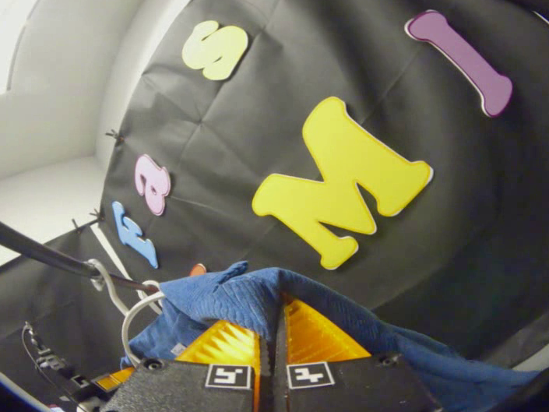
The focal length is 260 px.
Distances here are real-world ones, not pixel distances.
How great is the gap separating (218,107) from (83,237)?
1092 millimetres

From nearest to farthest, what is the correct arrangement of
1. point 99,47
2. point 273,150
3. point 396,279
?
point 396,279
point 273,150
point 99,47

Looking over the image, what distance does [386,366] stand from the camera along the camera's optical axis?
65 millimetres

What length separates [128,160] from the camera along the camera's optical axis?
909mm

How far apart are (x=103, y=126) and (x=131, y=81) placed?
24.50 inches

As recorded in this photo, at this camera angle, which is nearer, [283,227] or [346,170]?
[346,170]

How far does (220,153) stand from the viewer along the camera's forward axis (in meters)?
0.658

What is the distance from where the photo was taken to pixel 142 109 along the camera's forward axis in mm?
802

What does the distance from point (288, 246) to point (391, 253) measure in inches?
9.58

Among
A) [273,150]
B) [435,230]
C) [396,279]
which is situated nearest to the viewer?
[435,230]

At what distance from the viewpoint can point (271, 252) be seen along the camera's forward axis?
0.630 metres

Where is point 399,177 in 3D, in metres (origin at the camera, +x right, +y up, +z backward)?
(0.246, 0.062, -0.447)

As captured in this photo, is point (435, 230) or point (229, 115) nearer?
point (435, 230)

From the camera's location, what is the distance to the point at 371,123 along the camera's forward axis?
1.487 feet

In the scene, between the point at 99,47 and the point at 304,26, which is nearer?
the point at 304,26

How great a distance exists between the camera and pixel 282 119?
0.552m

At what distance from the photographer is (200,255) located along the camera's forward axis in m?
0.767

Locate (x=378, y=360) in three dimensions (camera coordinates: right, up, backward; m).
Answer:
(0.038, -0.065, -0.070)

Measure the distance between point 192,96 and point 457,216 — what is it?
31.11 inches

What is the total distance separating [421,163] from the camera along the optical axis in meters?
0.421

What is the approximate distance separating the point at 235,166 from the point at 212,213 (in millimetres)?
176

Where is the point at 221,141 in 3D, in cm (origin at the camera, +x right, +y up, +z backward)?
(-14.4, 19.9, -65.1)

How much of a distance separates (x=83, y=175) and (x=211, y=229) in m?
1.904
